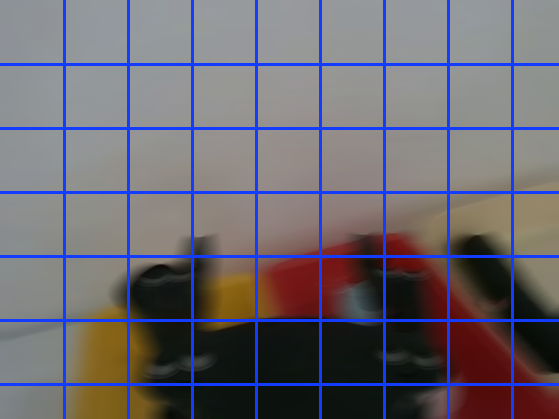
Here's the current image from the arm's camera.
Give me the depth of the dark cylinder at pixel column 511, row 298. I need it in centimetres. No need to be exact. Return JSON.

{"answer_cm": 39}

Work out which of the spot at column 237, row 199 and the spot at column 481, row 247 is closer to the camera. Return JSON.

{"answer": "spot at column 237, row 199"}

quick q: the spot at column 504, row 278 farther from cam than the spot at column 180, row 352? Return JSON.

{"answer": true}

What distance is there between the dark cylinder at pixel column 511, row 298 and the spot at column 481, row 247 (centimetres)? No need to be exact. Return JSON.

{"answer_cm": 8}

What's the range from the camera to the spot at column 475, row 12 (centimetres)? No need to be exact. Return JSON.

{"answer_cm": 34}

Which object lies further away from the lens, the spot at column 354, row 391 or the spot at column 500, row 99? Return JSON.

{"answer": "spot at column 500, row 99"}

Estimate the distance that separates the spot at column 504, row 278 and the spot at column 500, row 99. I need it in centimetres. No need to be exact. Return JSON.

{"answer_cm": 22}

